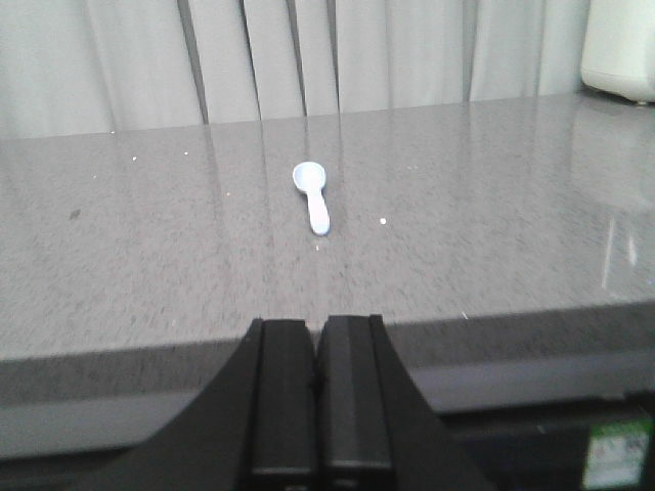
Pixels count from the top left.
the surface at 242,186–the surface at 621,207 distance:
38 cm
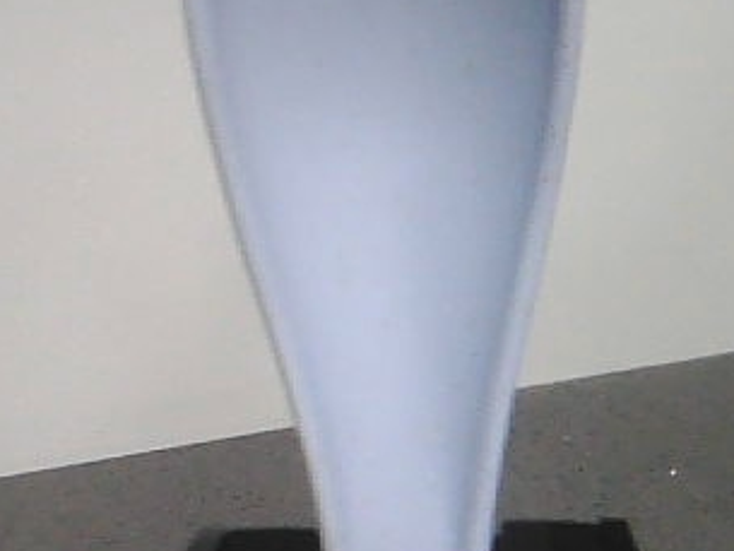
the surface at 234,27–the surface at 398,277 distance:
3 cm
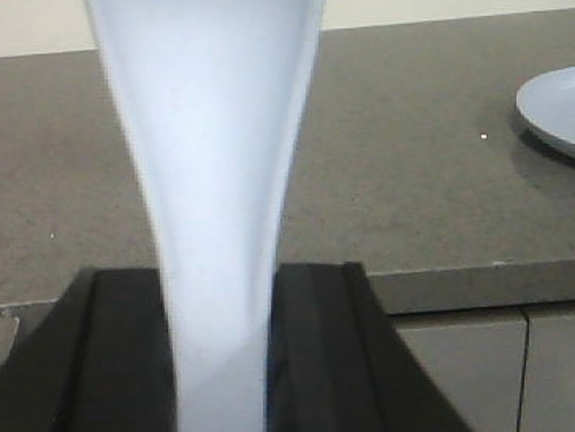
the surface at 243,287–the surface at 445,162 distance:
68 cm
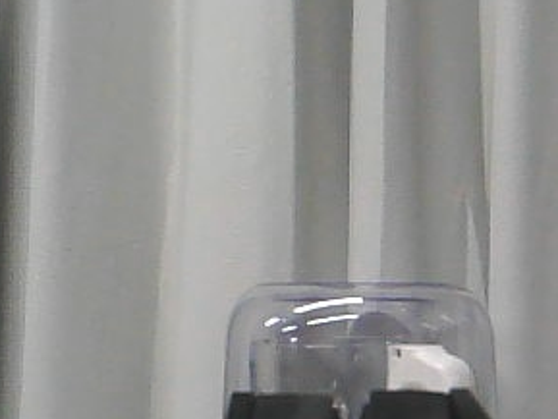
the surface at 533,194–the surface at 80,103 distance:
39 cm
